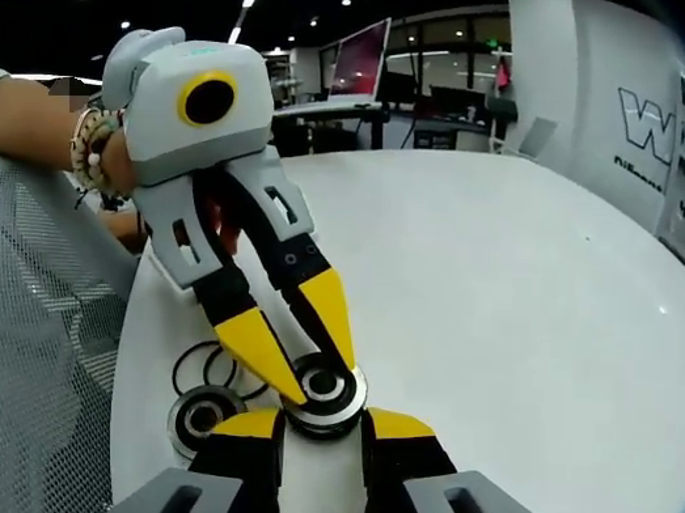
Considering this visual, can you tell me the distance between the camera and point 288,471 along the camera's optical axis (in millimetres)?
97

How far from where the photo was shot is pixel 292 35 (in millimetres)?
4050

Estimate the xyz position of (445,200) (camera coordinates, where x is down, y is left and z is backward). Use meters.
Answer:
(-0.081, -0.150, -0.377)

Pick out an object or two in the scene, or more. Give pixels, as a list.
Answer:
- rubber ring (358,399)

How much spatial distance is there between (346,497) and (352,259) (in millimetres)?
185

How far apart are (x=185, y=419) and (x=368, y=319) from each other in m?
0.13

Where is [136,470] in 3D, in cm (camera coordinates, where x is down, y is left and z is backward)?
(10.8, 10.3, -7.8)

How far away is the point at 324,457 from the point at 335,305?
0.07 m

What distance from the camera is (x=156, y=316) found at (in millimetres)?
172

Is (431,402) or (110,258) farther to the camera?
(110,258)

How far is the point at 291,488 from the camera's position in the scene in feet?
0.29

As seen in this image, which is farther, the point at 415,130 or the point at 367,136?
the point at 367,136

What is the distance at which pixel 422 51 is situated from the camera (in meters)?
3.15

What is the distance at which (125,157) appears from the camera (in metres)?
0.12

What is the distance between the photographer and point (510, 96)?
1.77 metres

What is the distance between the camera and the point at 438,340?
168 millimetres

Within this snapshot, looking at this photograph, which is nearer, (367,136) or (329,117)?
(329,117)

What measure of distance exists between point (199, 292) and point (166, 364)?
7.8 centimetres
